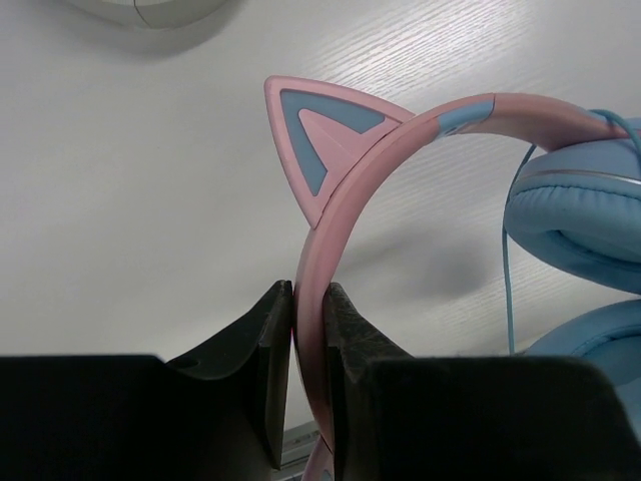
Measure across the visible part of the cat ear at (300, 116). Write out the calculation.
Real size ≈ 4.4 cm
Edge pixels: (265, 85), (355, 165)
Size in pixels = √((355 − 265)² + (165 − 85)²) = 120 px
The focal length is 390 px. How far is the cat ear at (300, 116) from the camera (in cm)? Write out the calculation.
Distance = focal length × real size ÷ size in pixels = 390 × 4.4 ÷ 120 = 14.3 cm
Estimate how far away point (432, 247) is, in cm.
30.7
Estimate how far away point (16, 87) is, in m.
0.322
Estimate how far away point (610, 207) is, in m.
0.130
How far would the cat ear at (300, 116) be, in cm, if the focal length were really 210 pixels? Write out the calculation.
Distance = focal length × real size ÷ size in pixels = 210 × 4.4 ÷ 120 = 7.7 cm
